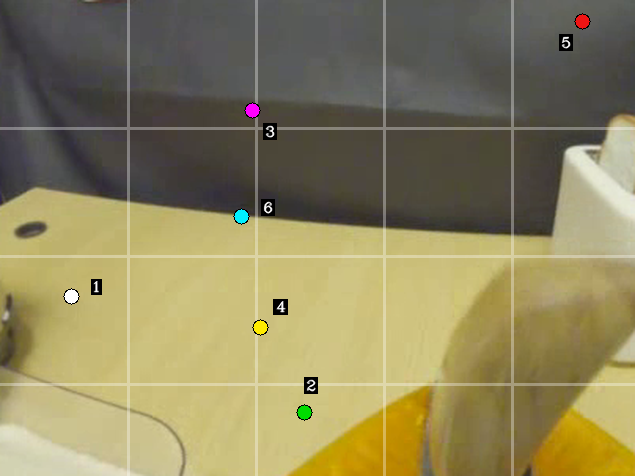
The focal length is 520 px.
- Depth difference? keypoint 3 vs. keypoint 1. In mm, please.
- 127 millimeters.
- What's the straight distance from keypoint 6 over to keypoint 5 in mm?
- 538 millimeters.
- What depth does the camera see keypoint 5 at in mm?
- 446 millimeters.
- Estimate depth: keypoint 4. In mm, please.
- 473 millimeters.
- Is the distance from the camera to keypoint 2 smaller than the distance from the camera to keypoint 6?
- Yes.
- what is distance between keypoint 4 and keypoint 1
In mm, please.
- 239 millimeters.
